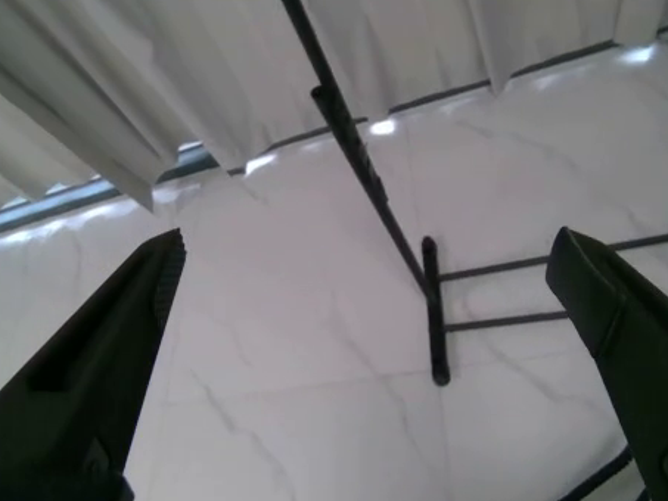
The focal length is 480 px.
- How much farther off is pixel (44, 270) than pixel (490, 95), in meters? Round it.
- 0.4 m
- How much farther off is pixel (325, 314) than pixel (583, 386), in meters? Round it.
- 0.3 m
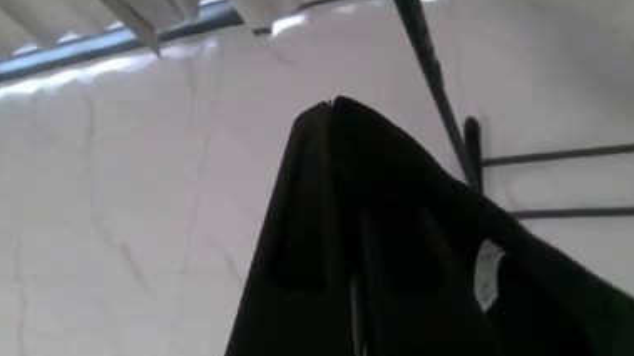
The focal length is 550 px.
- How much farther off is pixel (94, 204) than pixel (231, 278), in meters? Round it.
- 0.3 m
